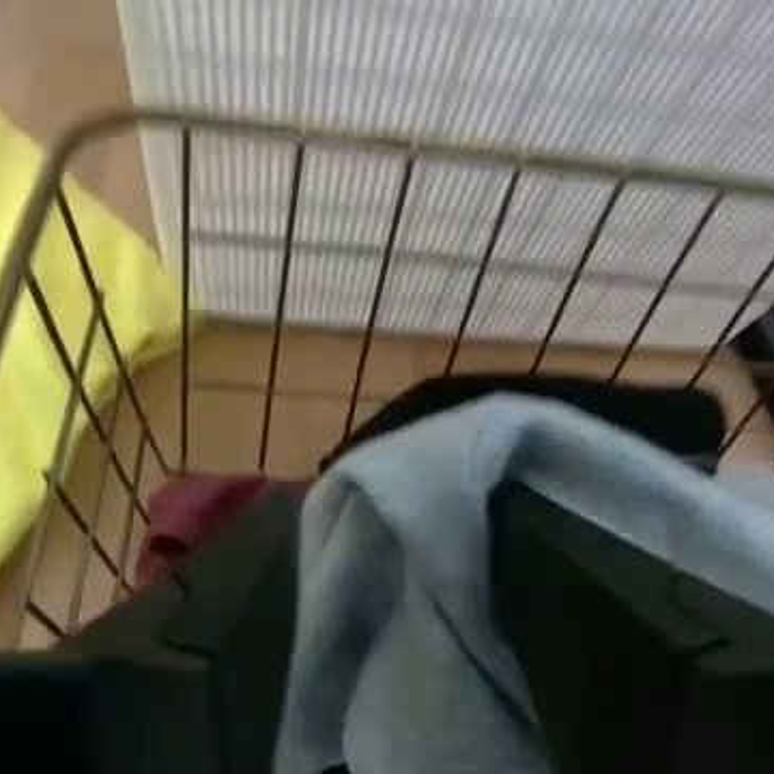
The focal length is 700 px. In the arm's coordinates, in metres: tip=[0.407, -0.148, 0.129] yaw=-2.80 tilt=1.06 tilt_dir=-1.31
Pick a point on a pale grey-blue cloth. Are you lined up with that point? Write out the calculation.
Pale grey-blue cloth: pixel (431, 562)
Spot straight below the gripper: (390, 510)
Offset right in the image ≈ 0.005 m
Offset up in the image ≈ -0.009 m
Image right, in the arm's axes = (cos(yaw), sin(yaw)) = (cos(-2.80), sin(-2.80)) = (-0.942, -0.335)
Image up, in the arm's axes = (-sin(yaw), cos(yaw)) = (0.335, -0.942)
Move = offset right × image right + offset up × image up = 0.005 × (-0.942, -0.335) + (-0.009) × (0.335, -0.942) = (-0.008, 0.007) m
Target = tip + move = (0.407, -0.148) + (-0.008, 0.007) = (0.399, -0.141) m
Distance to move = √((-0.008)² + 0.007²) = 0.011 m
Lined up (within 0.02 m)? 0.011 < 0.02, so yes
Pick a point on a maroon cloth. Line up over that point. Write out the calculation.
Maroon cloth: pixel (198, 517)
Spot straight below the gripper: (390, 510)
Offset right in the image ≈ -0.035 m
Offset up in the image ≈ 0.048 m
Image right, in the arm's axes = (cos(yaw), sin(yaw)) = (cos(-2.80), sin(-2.80)) = (-0.942, -0.335)
Image up, in the arm's axes = (-sin(yaw), cos(yaw)) = (0.335, -0.942)
Move = offset right × image right + offset up × image up = -0.035 × (-0.942, -0.335) + 0.048 × (0.335, -0.942) = (0.049, -0.033) m
Target = tip + move = (0.407, -0.148) + (0.049, -0.033) = (0.456, -0.181) m
Distance to move = √(0.049² + (-0.033)²) = 0.059 m
Lined up before the move (within 0.02 m)? 0.059 ≥ 0.02, so no
